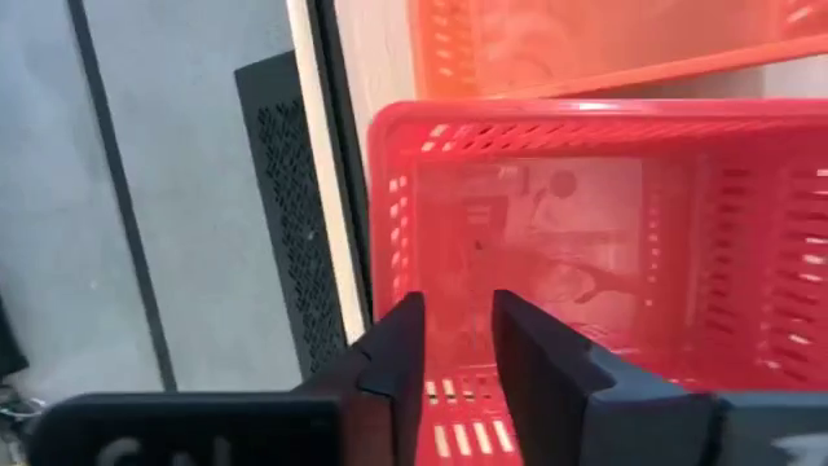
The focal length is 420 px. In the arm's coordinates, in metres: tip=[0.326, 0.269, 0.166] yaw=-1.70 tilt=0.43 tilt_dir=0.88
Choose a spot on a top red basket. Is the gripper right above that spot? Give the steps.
Top red basket: pixel (608, 271)
Going straight down, the gripper lands at: (509, 256)
Gap right in the image ≈ 0.042 m
Gap up in the image ≈ -0.009 m
Image right, in the arm's axes = (cos(yaw), sin(yaw)) = (cos(-1.70), sin(-1.70)) = (-0.129, -0.992)
Image up, in the arm's axes = (-sin(yaw), cos(yaw)) = (0.992, -0.129)
Move = gap right · image right + gap up · image up = 0.042 · (-0.129, -0.992) + (-0.009) · (0.992, -0.129) = (-0.014, -0.041) m
Target = tip + move = (0.326, 0.269) + (-0.014, -0.041) = (0.312, 0.228) m
Length of the move = √((-0.014)² + (-0.041)²) = 0.043 m
Lined up (within 0.02 m)? 0.043 ≥ 0.02, so no
